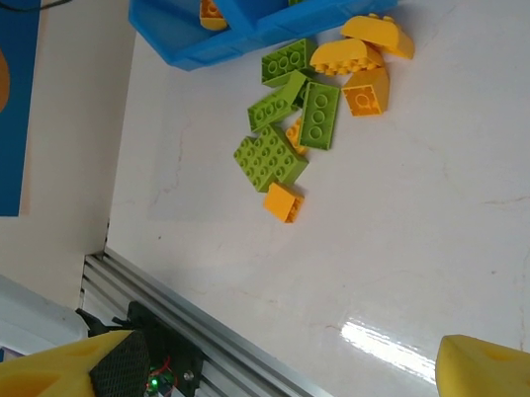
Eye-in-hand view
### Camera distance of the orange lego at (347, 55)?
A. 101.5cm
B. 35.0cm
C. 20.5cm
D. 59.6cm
B.

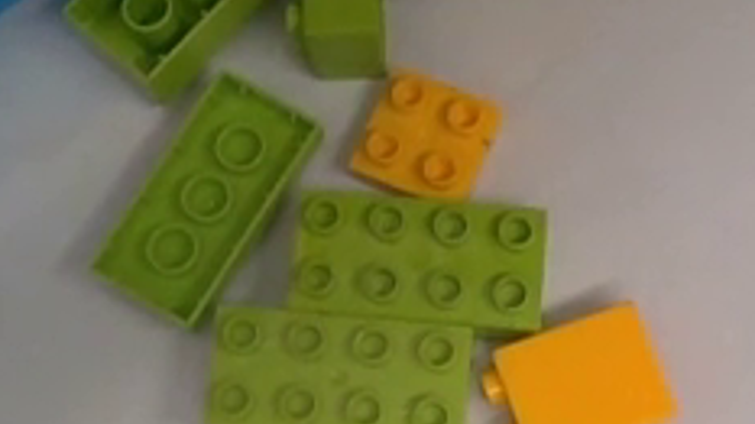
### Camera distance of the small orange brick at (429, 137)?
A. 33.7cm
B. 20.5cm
A.

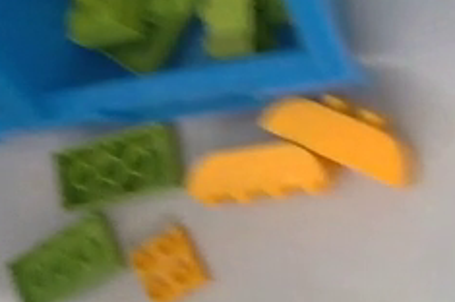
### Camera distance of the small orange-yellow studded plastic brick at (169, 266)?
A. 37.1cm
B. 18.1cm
A.

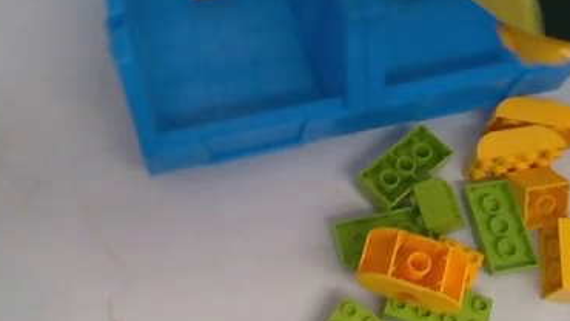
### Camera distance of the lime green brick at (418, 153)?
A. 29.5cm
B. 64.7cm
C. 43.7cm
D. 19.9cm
C.

